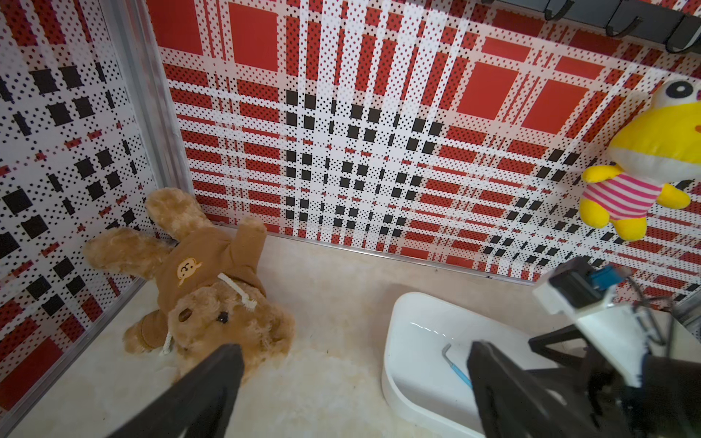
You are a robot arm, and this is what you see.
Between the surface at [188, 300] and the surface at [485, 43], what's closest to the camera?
The surface at [188, 300]
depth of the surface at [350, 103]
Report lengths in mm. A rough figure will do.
413 millimeters
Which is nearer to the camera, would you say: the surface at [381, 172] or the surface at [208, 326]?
The surface at [208, 326]
